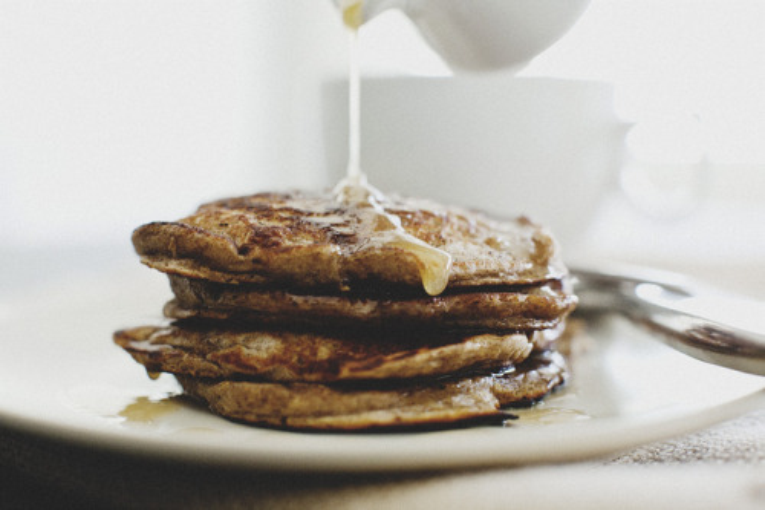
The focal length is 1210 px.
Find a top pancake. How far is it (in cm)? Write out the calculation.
Position in the image: (341, 244)
Endpoints: (133, 238), (556, 250)
Size in pixels = sqrt((556 - 133)^2 + (250 - 238)^2) = 423 px
Physical size: about 10.8 cm
Depth = focal length * physical size / size in pixels = 1210 * 10.8 / 423 = 30.9 cm
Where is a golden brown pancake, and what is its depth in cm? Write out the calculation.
Position in the image: (354, 313)
Endpoints: (120, 331), (565, 317)
Size in pixels = sqrt((565 - 120)^2 + (331 - 317)^2) = 445 px
Physical size: about 11.2 cm
Depth = focal length * physical size / size in pixels = 1210 * 11.2 / 445 = 30.5 cm
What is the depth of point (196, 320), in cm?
32.7
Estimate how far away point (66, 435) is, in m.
0.27
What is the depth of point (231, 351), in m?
0.30
